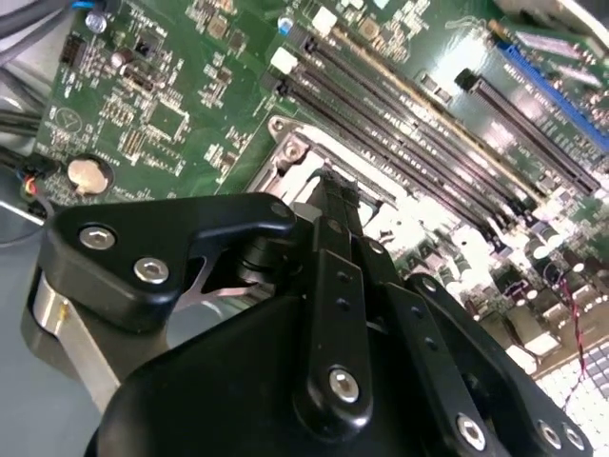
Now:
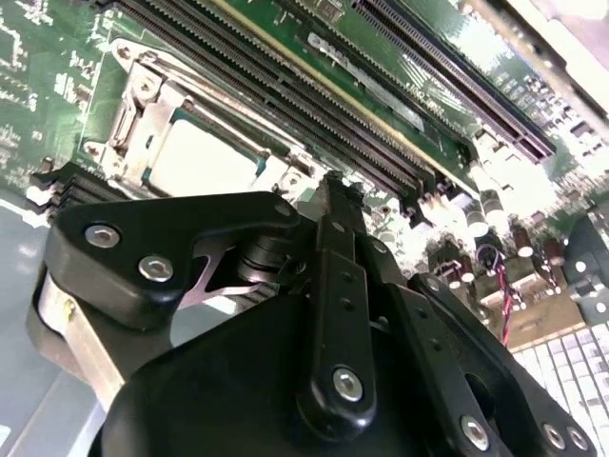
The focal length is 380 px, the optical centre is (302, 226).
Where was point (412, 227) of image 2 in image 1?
[497, 253]
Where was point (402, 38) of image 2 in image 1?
[500, 111]
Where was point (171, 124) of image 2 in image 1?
[307, 182]
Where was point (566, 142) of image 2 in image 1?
[602, 180]
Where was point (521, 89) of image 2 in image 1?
[572, 144]
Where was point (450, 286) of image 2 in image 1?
[517, 303]
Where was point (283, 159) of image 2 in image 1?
[392, 205]
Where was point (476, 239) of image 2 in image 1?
[537, 260]
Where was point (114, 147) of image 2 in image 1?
hidden
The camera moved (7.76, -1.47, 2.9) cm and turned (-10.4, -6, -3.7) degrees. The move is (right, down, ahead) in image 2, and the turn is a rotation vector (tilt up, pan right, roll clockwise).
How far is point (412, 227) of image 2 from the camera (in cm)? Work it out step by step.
Same point in image 1: (497, 253)
Lens distortion: small
With the camera's turn undone = (497, 253) rotated by (10.4, 6, 3.7) degrees = (550, 198)
Disparity in x = 550 - 412 = 138 px
Pixels from centre = 550 - 302 = 248 px
Depth = (focal length · move right - pixels from centre · move ahead) / disparity = (380 · 7.76 - 248 · 2.9) / 138 = (2948.8 - 719.2) / 138 = 2229.6 / 138 = 16.2 cm
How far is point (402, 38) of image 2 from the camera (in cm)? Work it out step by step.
Same point in image 1: (500, 111)
Lens distortion: small
With the camera's turn undone = (500, 111) rotated by (10.4, 6, 3.7) degrees = (583, 36)
Disparity in x = 583 - 402 = 181 px
Pixels from centre = 583 - 302 = 281 px
Depth = (focal length · move right - pixels from centre · move ahead) / disparity = (380 · 7.76 - 281 · 2.9) / 181 = (2948.8 - 814.9) / 181 = 2133.9 / 181 = 11.8 cm
